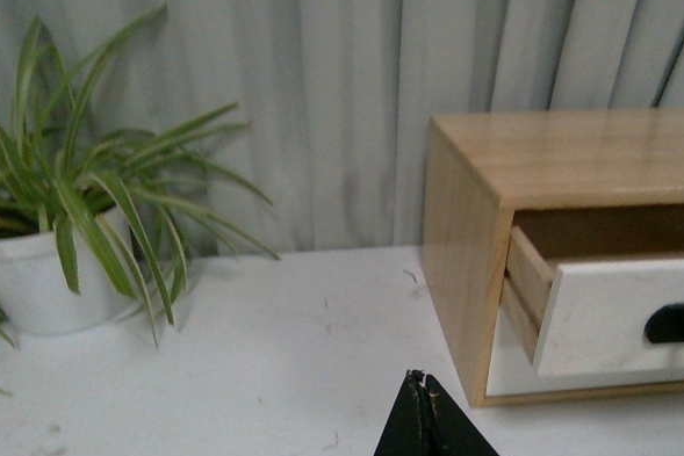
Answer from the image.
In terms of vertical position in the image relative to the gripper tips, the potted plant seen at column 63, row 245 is further up.
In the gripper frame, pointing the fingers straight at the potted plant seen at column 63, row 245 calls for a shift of 25.6 centimetres to the left and 9.8 centimetres down.
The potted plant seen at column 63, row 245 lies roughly 37.9 centimetres from the fingertips.
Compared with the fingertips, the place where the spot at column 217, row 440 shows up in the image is lower.
